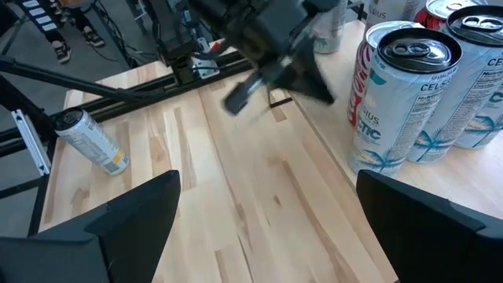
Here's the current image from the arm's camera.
Prompt: Cutting away the image from the top down, is the slim white can at 77,128 gone before the pale can at 418,52?
Response: No

Prompt: If a sideways scanning beam hits the slim white can at 77,128 after the pale can at 418,52, is it travelling toward the left or right?
Response: Left

Prompt: After mirroring the image top-to-bottom, is the slim white can at 77,128 on the right or left side?
Response: Left

Prompt: Right or left: which direction should I push the pale can at 418,52 to widen its gap from the photo's centre line?
Response: Right

Prompt: Suppose one were moved onto the camera's line of sight to the other, both keeping their distances. Which of the slim white can at 77,128 or the pale can at 418,52 would be blocked?
Response: The slim white can

Prompt: Which direction, right or left, would you tug the red Coca-Cola can at 434,14 to get it farther from the middle of the image?
Response: Right

